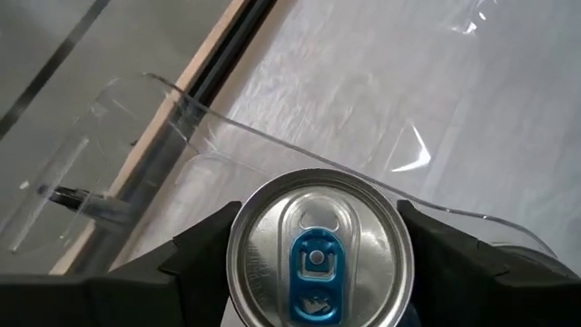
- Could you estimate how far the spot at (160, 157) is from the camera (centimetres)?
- 26.5 centimetres
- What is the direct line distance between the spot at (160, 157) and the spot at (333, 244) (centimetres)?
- 22.7 centimetres
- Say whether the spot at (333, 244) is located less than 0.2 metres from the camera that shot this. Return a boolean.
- true
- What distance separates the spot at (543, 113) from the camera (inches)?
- 9.9 inches
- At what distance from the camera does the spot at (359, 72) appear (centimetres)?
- 27.9 centimetres
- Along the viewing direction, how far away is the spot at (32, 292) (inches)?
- 1.4 inches
